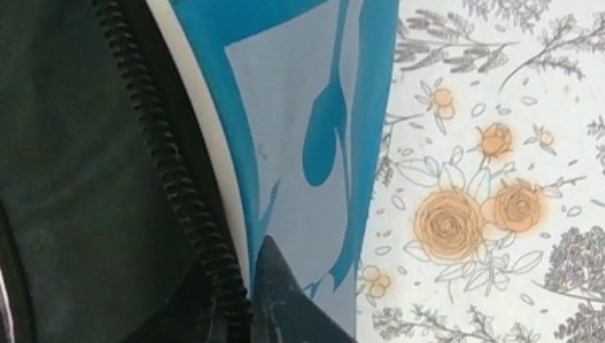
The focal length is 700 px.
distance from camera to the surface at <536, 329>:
40 centimeters.
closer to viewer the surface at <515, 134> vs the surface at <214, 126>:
The surface at <214, 126>.
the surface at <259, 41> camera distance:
12 centimeters.
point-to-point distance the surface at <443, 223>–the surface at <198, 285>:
30 centimeters.
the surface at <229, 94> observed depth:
11 centimeters.
